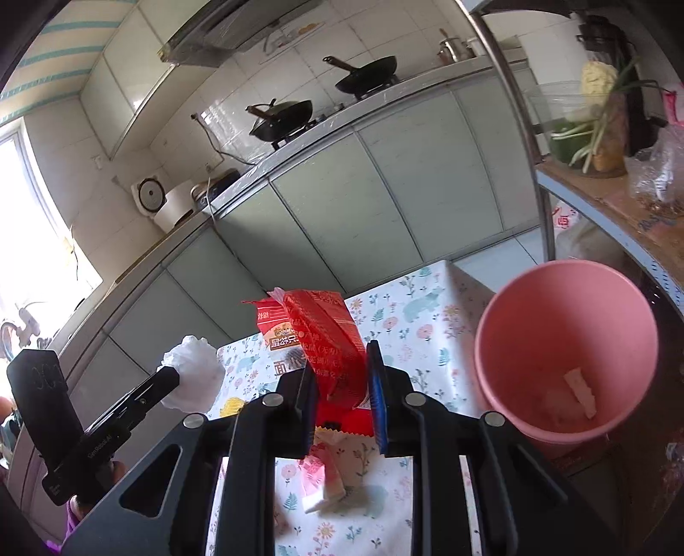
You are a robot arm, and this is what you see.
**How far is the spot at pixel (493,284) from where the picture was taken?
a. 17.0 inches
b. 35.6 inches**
b

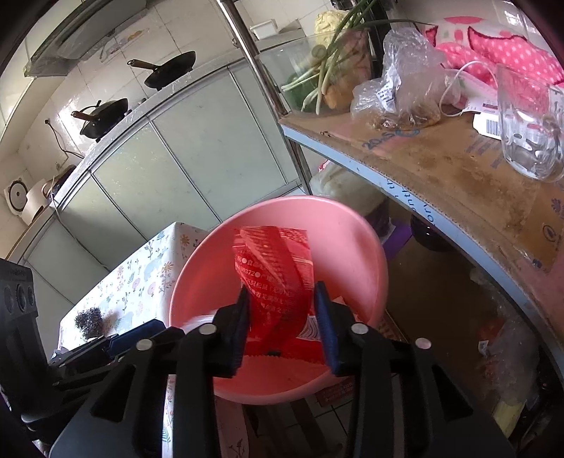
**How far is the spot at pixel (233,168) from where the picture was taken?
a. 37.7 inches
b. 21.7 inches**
a

